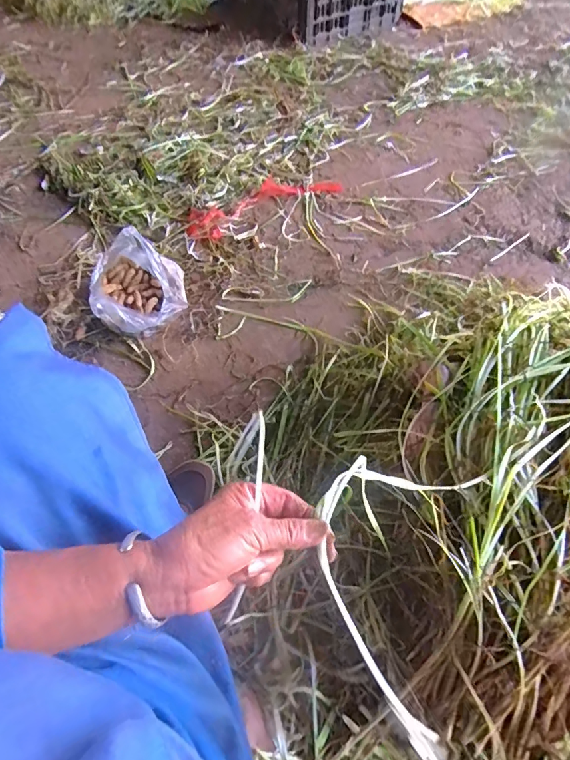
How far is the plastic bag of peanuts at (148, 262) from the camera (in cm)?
89.1
